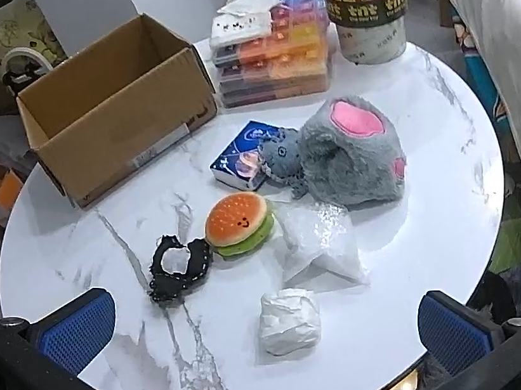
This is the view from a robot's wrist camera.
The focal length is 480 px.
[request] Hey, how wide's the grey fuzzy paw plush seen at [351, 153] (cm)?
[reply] Close to 8.7cm.
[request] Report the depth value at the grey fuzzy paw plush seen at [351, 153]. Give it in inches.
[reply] The camera is 14.8in from the grey fuzzy paw plush seen at [351, 153].
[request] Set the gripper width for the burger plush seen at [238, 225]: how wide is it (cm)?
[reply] My estimate is 6.0cm.
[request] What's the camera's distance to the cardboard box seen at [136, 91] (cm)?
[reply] 47.5cm.
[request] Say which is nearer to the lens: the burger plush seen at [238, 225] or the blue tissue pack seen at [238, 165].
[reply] Pretty sure it's the burger plush.
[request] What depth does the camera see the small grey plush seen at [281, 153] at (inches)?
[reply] 17.6in from the camera.
